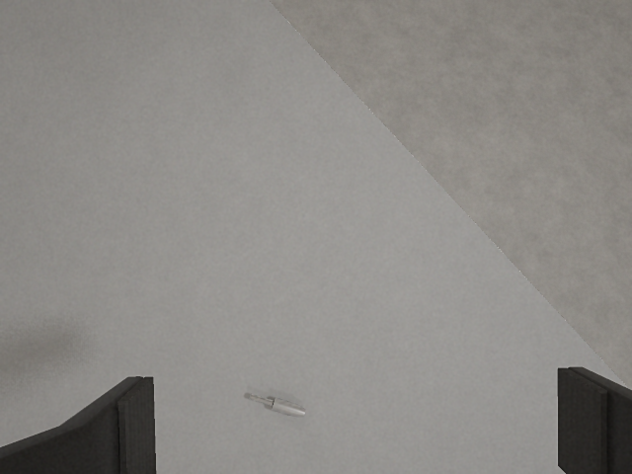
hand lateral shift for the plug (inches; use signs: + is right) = -1.3
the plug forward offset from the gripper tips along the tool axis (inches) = 8.4
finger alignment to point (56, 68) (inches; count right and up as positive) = (-9.5, +7.4)
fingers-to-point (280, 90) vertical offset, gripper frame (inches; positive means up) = +7.0
